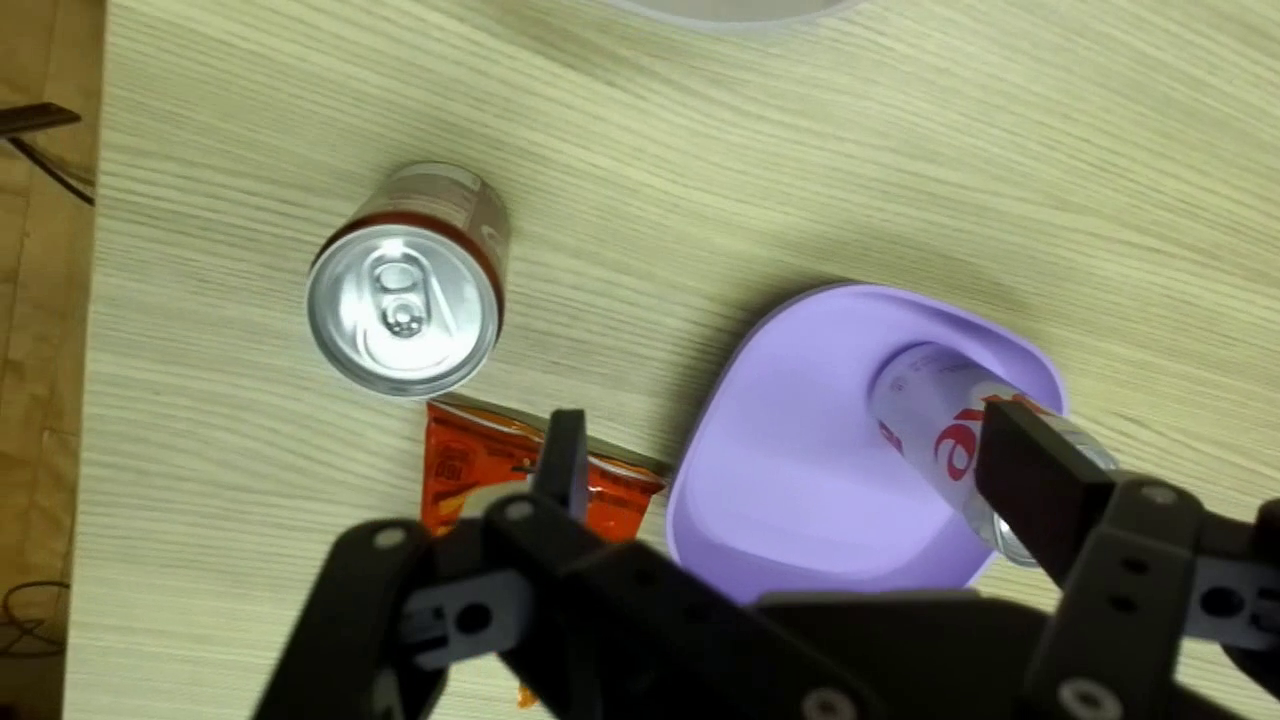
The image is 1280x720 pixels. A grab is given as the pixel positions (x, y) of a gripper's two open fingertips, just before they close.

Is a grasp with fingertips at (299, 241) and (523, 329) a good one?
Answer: Yes

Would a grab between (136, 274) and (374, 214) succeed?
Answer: No

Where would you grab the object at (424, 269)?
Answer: [[299, 227], [527, 328]]

